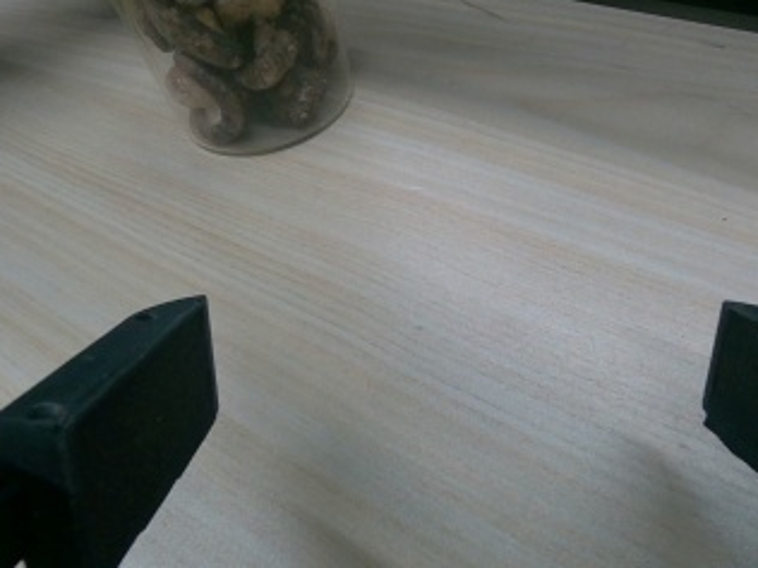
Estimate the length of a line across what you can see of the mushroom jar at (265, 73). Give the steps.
True size ≈ 6.3 cm
Edge pixels: (154, 73), (349, 73)
Size in pixels = 349 − 154 = 195 px
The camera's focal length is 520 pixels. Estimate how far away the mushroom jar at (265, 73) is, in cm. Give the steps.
Depth = focal length × true size ÷ size in pixels = 520 × 6.3 ÷ 195 = 16.8 cm
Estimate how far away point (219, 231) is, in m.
0.158
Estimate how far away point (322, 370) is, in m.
0.126
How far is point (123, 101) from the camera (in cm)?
20.7
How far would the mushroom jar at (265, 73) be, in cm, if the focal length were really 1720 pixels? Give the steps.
Depth = focal length × true size ÷ size in pixels = 1720 × 6.3 ÷ 195 = 55.6 cm
